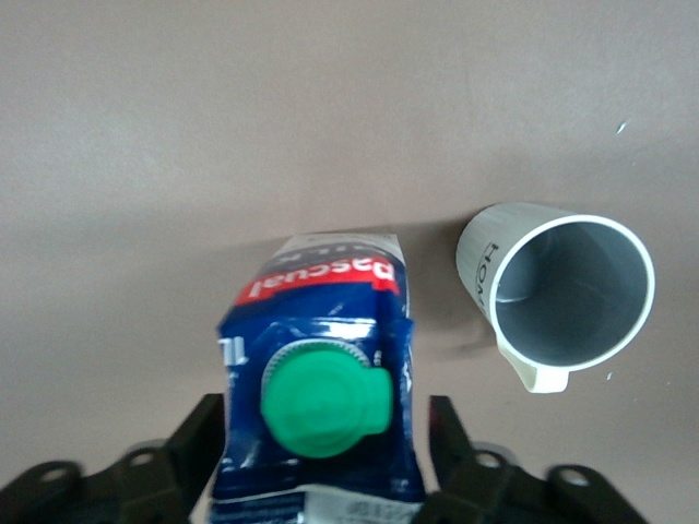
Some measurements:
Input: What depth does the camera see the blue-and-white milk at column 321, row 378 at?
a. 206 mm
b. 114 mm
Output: b
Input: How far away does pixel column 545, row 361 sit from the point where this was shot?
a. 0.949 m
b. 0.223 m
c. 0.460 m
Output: b
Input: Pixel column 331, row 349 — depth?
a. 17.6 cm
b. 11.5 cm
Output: b
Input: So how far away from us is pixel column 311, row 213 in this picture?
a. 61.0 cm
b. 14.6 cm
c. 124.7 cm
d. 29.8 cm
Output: d
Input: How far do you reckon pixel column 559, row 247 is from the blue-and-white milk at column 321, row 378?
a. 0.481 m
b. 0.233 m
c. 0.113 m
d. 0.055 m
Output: b
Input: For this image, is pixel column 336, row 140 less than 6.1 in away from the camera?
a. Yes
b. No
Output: b
